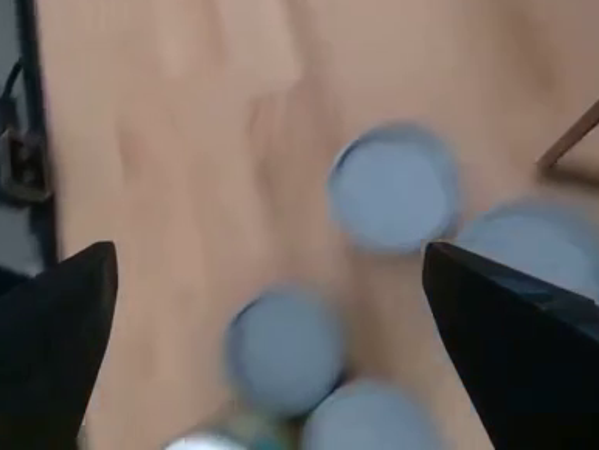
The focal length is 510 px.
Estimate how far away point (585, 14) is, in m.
0.295
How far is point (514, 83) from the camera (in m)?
0.297
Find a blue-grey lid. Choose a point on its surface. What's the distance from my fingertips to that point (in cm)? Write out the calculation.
Where the fingertips would meet: pixel (280, 260), depth ≈ 10.9 cm
Blue-grey lid: pixel (394, 194), depth ≈ 25.2 cm
Forward = object depth - fingertip depth = 25.2 - 10.9 = 14.3 cm
Right of the fingertips ≈ 7.1 cm
Down from the fingertips ≈ -0.9 cm
Straight-line distance = √(forward² + right² + down²) = √(14.3² + 7.1² + (-0.9)²) = 16.0 cm
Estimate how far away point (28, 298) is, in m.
0.076
